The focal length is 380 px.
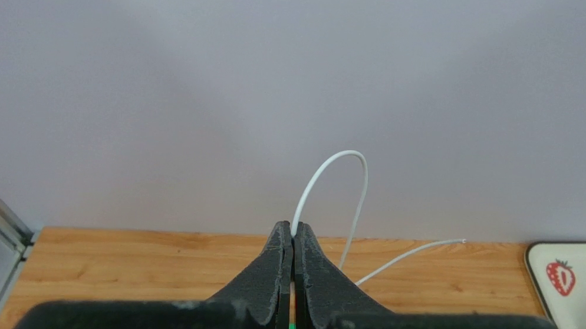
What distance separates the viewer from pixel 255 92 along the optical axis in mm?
434

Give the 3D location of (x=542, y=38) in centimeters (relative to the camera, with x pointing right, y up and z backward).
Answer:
(24.4, 12.3, -37.6)

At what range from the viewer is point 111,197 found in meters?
0.590

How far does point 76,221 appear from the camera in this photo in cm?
64.5

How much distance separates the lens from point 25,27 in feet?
1.248

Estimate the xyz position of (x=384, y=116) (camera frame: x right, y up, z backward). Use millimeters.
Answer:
(107, 56, -455)

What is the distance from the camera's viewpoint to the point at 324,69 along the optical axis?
1.342ft

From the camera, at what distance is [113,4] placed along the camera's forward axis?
362 mm

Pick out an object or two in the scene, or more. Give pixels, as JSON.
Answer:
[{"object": "white cable", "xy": [351, 152]}]

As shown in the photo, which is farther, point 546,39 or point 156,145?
point 156,145

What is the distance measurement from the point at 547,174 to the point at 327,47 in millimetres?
372

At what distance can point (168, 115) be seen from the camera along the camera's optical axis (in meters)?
0.461

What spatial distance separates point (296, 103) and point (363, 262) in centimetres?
32.1

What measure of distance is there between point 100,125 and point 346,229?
1.315 ft

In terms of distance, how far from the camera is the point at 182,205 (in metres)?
0.602

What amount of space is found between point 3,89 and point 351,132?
405 millimetres

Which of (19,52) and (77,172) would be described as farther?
(77,172)

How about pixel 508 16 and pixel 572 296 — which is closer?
pixel 508 16
